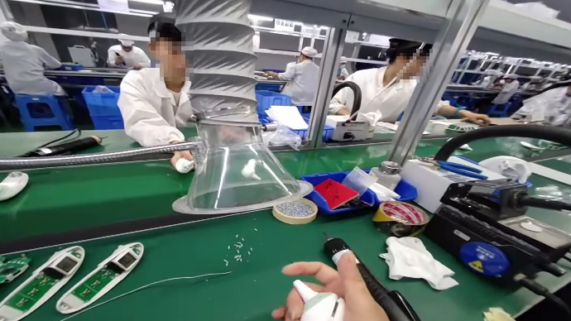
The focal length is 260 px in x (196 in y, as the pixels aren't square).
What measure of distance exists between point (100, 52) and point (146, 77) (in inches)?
136.97

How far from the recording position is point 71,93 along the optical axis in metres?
4.467

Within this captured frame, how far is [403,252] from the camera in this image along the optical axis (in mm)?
385

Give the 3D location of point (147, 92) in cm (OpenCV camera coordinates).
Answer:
(-49.4, -31.7, 95.0)

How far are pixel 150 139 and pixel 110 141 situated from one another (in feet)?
0.820

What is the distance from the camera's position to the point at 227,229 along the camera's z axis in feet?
1.389

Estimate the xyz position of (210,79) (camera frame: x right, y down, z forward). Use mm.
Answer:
(-79, -111, 281)

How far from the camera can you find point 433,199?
21.55 inches

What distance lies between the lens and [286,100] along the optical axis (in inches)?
135.93

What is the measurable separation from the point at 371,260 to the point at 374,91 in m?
1.291

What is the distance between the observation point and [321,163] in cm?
107.7

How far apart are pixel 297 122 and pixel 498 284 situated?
2.708 ft

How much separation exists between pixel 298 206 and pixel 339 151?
57.4cm

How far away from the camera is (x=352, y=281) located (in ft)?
0.655

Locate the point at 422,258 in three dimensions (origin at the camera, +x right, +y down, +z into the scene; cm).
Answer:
(20.8, 19.6, 37.8)

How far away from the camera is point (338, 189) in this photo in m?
0.504

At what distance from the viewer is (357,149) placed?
1059 millimetres
